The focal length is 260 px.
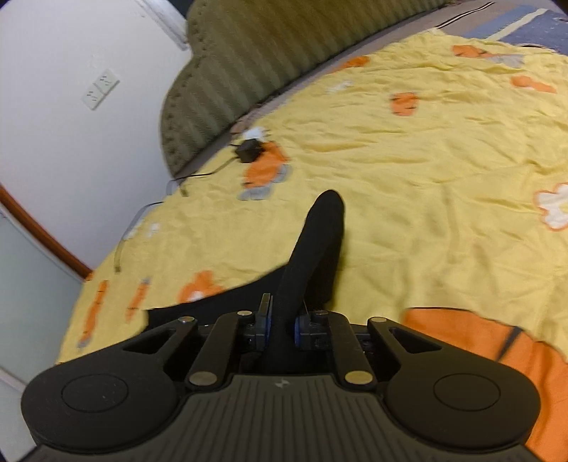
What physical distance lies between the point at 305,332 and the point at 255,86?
3.552 ft

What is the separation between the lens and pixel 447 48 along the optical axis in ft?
1.300

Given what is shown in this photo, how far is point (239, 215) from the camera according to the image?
400 millimetres

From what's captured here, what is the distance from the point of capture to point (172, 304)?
35.9cm

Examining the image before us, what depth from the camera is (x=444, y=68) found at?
0.347 meters

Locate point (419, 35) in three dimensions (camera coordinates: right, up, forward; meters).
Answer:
(0.393, 0.586, 0.517)

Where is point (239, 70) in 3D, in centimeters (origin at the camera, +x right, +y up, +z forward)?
(-17.2, 67.0, 89.6)

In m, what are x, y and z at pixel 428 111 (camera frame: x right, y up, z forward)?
(0.200, 0.175, 0.295)

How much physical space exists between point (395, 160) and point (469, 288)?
0.570 feet

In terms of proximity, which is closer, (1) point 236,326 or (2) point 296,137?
(1) point 236,326

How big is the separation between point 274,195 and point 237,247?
0.092m

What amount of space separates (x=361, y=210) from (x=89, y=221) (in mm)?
1318

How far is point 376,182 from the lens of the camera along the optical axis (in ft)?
0.892

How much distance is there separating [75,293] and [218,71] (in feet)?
4.217

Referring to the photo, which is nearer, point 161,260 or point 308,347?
point 308,347

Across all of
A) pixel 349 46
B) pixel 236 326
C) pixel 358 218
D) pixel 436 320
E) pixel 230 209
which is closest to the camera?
pixel 236 326

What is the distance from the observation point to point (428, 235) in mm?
197

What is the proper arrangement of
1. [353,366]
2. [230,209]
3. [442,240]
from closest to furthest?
[353,366], [442,240], [230,209]

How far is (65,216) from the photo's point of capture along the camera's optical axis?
1001 millimetres

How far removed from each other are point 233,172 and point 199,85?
2.045ft

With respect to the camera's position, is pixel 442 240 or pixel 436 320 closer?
pixel 436 320

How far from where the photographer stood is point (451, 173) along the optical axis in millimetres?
216

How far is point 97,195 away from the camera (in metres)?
1.017
